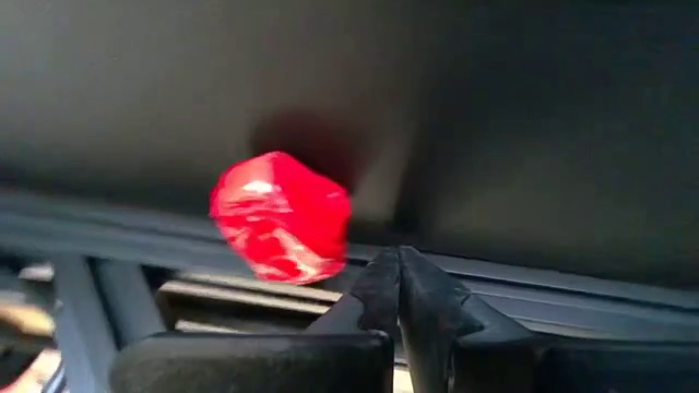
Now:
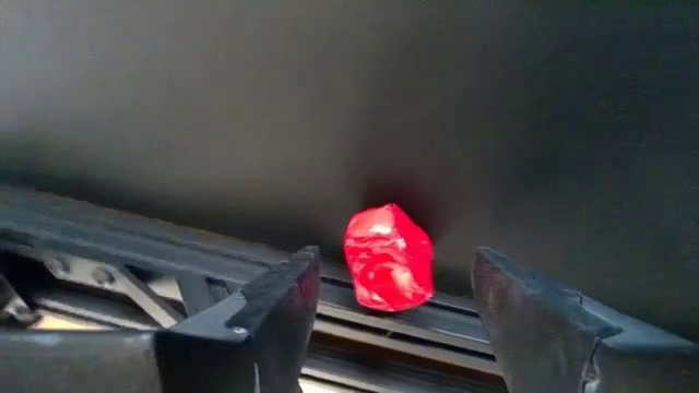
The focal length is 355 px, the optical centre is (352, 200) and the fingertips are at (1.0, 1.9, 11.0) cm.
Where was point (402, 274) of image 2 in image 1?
[295, 244]
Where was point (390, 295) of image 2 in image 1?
[290, 268]
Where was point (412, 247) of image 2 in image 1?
[306, 207]
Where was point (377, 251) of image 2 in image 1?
[255, 218]
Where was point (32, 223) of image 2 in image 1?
out of view
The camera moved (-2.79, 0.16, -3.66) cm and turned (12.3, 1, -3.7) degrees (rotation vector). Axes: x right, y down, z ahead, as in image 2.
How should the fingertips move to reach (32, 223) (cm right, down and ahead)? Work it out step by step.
Same point in image 1: out of view, so can't triangulate
Depth ~ 15.0 cm
Right of the camera ~ -13.7 cm
Down from the camera ~ 1.0 cm
From the fingertips = (right, down, depth) - fingertips = (-13.7, 1.0, 15.0) - (1.0, 1.9, 11.0) = (-14.7, -0.9, 4.0) cm
Between the fingers? no
